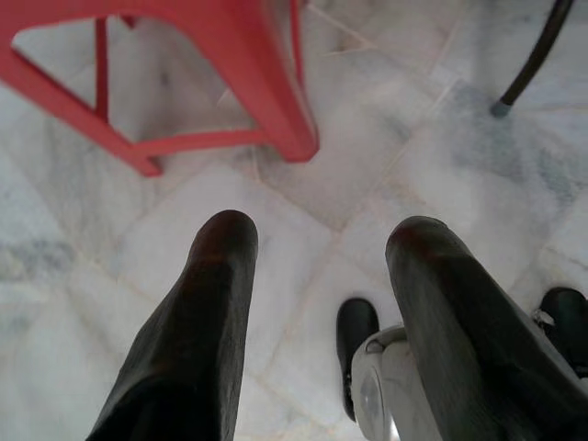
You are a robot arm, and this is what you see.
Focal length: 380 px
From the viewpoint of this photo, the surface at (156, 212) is 68.7 centimeters away.
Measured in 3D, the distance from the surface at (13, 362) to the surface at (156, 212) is 40.2 centimeters.
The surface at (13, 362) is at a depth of 70.7 centimeters.
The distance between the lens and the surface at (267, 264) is 65.6 centimeters.
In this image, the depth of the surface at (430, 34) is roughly 65.5 centimeters.
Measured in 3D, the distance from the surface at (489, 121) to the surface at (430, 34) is 18.7 centimeters.
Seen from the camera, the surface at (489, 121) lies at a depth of 63.5 centimeters.
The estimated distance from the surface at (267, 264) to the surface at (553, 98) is 56.0 centimeters.
